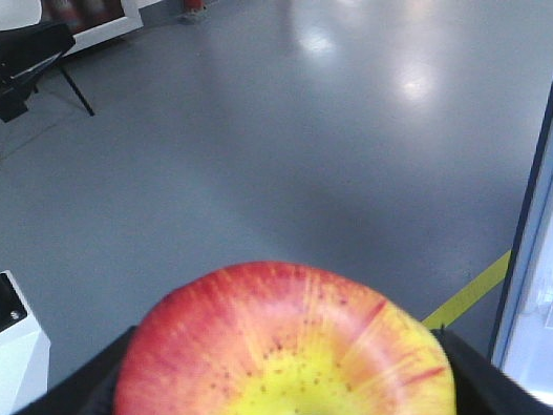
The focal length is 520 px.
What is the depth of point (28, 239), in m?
1.854
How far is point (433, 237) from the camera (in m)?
1.629
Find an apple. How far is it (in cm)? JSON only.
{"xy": [277, 382], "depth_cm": 9.0}
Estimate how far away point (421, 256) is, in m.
1.574
